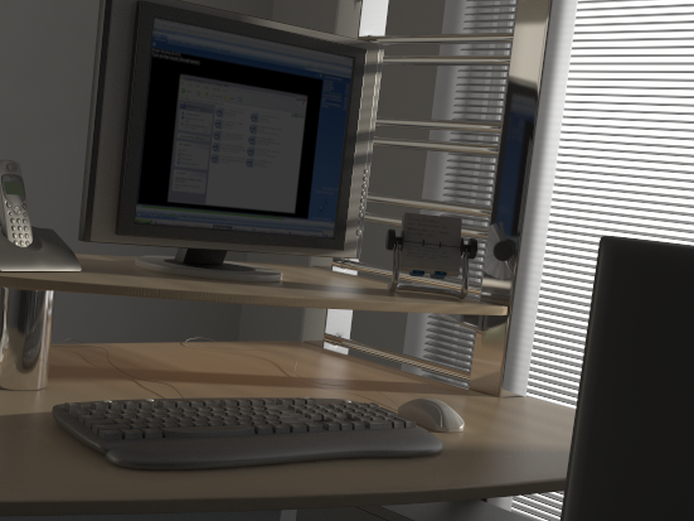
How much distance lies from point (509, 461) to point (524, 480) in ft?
0.29

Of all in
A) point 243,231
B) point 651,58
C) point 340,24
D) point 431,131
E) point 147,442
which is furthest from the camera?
point 431,131

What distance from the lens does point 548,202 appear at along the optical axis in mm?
1923

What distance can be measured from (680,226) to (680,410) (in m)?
2.10

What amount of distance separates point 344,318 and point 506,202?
1.68ft

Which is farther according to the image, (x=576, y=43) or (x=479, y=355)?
(x=576, y=43)

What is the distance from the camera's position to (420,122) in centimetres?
211

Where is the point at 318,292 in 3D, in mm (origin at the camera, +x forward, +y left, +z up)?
(1755, 45, -50)

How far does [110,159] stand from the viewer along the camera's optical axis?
5.48ft

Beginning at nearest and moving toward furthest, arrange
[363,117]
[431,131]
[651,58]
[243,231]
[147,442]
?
[147,442], [243,231], [363,117], [651,58], [431,131]

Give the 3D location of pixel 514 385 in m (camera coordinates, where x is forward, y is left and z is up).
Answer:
(1.93, -0.29, -0.22)

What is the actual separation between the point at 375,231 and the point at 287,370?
1.50 m

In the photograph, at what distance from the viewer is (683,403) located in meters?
0.83

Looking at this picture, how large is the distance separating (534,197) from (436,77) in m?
1.40

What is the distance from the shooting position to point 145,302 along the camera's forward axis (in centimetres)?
361

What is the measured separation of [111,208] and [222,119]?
9.0 inches

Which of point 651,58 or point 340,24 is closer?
point 340,24

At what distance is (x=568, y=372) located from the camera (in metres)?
2.91

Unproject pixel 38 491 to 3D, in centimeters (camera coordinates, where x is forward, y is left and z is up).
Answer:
(109, 30, -23)

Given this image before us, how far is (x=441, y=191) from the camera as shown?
10.8 feet

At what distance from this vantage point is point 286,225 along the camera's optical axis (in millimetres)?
1859

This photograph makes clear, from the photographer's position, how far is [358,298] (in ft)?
5.68

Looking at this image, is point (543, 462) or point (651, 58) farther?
point (651, 58)
